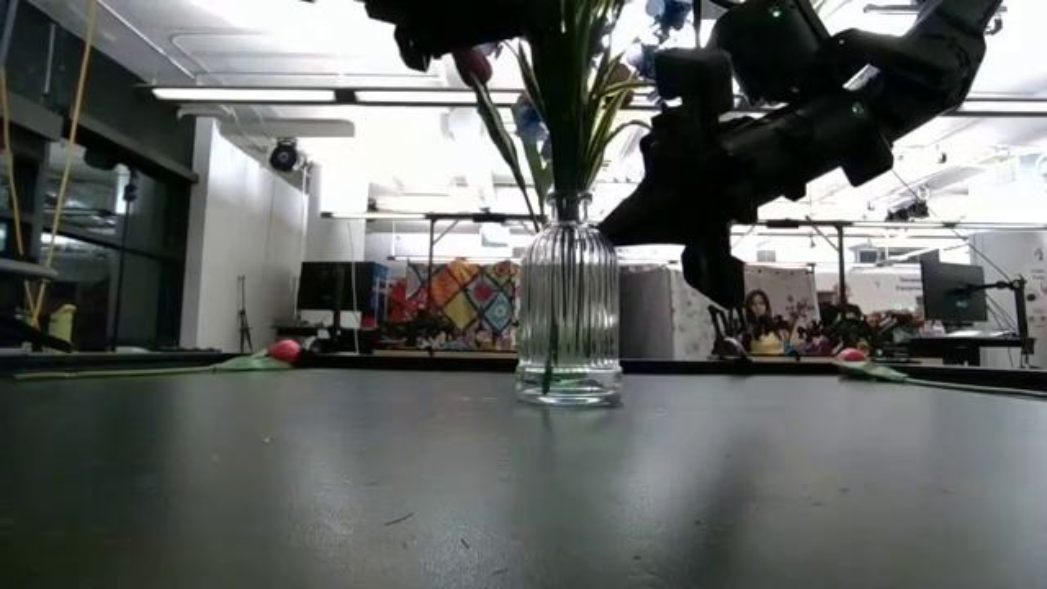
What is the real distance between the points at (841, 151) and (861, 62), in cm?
5.9
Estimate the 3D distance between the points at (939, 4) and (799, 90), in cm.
10.4
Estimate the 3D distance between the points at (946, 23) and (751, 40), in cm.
12.6
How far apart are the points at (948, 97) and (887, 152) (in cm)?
4.7
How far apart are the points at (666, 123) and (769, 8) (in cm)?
9.7
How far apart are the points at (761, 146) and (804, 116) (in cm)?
4.0
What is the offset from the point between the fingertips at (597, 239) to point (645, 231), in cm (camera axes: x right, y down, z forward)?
3.0, -0.5, -0.4
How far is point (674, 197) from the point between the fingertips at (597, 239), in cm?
5.5
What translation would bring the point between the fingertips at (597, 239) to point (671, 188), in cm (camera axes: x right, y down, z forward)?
4.5, -3.1, -1.4
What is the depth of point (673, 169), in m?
0.351
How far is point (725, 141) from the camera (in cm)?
35.1
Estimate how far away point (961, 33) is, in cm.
35.7
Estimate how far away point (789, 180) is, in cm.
35.5
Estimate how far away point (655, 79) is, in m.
0.342
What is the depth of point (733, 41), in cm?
38.1
